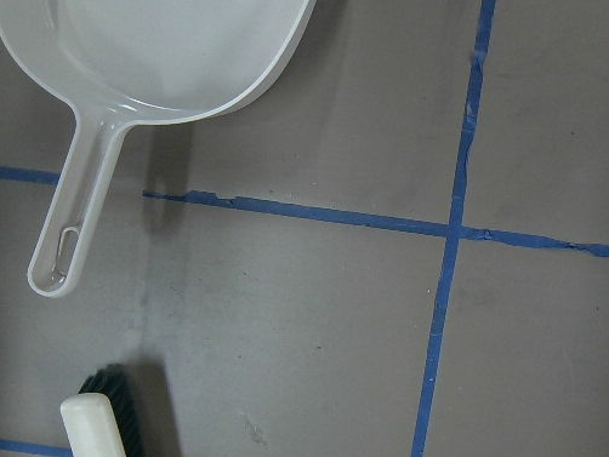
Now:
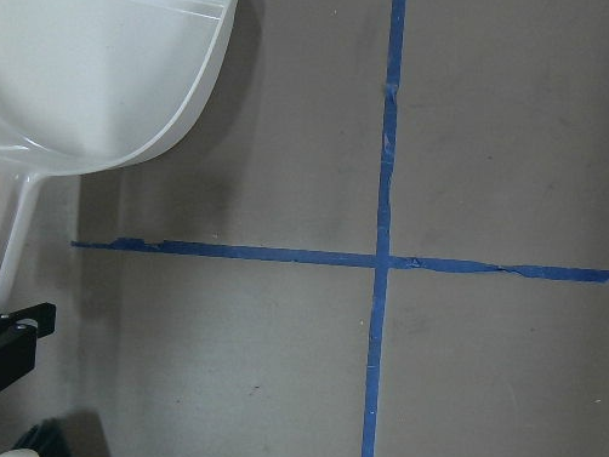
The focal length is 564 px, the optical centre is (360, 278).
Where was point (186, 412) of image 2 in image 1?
[248, 367]
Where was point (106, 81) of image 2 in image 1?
[188, 31]
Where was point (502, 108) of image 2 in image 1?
[589, 84]
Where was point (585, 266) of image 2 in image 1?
out of view
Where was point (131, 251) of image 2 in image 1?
[204, 205]
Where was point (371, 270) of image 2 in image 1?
[442, 240]
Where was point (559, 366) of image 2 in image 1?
out of view
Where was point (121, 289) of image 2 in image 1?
[192, 242]
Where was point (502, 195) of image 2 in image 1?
[581, 173]
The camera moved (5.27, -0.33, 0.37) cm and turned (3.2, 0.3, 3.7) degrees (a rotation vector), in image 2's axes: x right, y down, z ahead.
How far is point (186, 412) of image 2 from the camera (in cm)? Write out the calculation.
Match in image 1: (248, 367)
Lens distortion: small
Without the rotation = (248, 367) rotated by (-3.2, -0.3, -3.7) degrees = (251, 407)
Shift in x = 251 − 186 = 65 px
Pixels from centre = 251 − 360 = -109 px
Depth = (focal length × move right − pixels from centre × move ahead) / shift = (564 × 5.27 − (-109) × 0.37) / 65 = (2972.28 − (-40.33)) / 65 = 3012.61 / 65 = 46.3 cm
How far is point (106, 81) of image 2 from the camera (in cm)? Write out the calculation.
Match in image 1: (188, 31)
Lens distortion: small
Without the rotation = (188, 31) rotated by (-3.2, -0.3, -3.7) degrees = (174, 79)
Shift in x = 174 − 106 = 68 px
Pixels from centre = 174 − 360 = -186 px
Depth = (focal length × move right − pixels from centre × move ahead) / shift = (564 × 5.27 − (-186) × 0.37) / 68 = (2972.28 − (-68.82)) / 68 = 3041.1 / 68 = 44.7 cm
